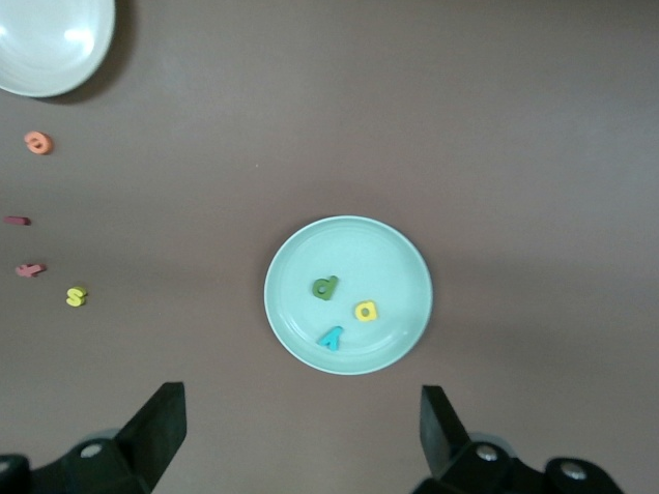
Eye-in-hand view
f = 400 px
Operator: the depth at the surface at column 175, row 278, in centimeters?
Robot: It's about 51.5 centimeters away.
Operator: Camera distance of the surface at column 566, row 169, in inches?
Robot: Somewhere near 17.8 inches.
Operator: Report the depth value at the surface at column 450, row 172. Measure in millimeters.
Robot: About 463 millimeters.
